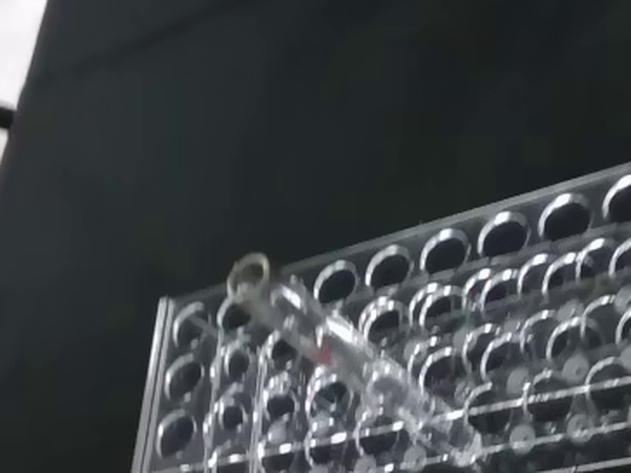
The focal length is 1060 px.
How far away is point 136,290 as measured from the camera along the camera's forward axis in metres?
0.59

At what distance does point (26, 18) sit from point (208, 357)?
6.914 feet

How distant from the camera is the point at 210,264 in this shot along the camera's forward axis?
1.856 feet

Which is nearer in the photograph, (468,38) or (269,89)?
(468,38)

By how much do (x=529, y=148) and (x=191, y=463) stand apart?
0.676ft

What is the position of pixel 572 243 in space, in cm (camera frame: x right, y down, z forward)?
(9.1, 0.2, 37.0)

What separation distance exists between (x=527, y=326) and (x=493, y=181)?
12.0 centimetres

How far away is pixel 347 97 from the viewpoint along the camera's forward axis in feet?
1.87

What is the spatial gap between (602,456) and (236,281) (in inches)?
6.26

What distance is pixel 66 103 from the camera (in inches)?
28.61

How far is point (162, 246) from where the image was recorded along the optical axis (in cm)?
59.6

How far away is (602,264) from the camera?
0.36 m

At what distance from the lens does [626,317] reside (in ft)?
1.18

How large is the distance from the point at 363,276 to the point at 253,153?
19.5 cm

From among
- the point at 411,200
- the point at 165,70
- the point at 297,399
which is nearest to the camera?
the point at 297,399

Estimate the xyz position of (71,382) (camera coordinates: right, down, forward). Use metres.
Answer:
(-0.131, 0.079, 0.580)

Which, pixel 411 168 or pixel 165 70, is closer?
pixel 411 168

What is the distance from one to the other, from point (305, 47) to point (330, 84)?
0.129ft

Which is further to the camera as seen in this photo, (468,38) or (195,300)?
(468,38)

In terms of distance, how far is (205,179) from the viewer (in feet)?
1.98

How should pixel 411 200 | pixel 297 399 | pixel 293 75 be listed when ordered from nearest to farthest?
pixel 297 399, pixel 411 200, pixel 293 75

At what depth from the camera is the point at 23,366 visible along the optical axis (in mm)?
611

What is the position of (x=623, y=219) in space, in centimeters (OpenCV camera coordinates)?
(10.6, -0.6, 36.0)
